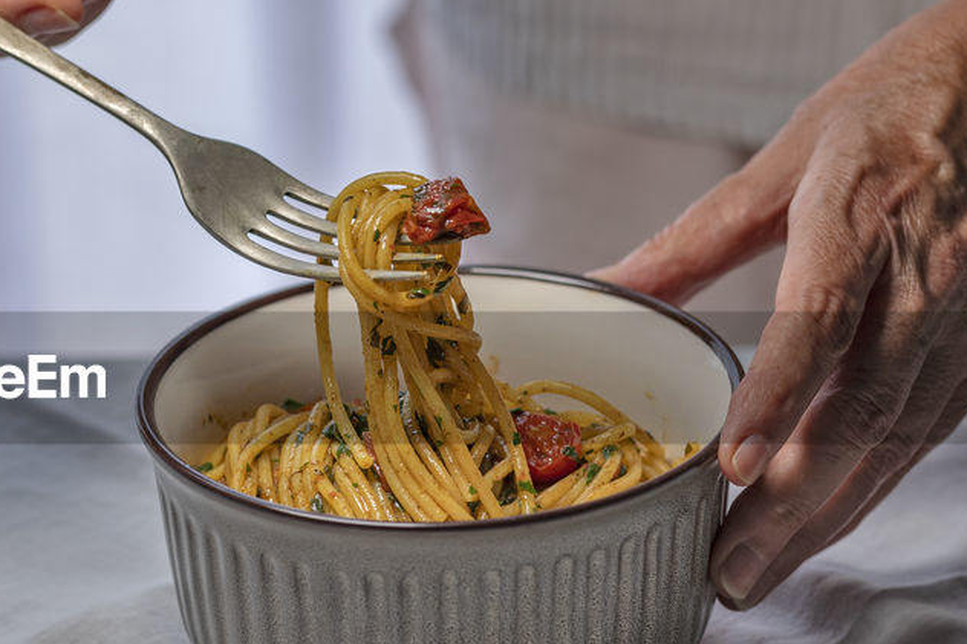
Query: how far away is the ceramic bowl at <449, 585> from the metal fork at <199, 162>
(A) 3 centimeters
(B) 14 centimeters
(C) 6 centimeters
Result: (B)
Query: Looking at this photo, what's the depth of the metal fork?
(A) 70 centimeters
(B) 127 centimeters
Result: (A)
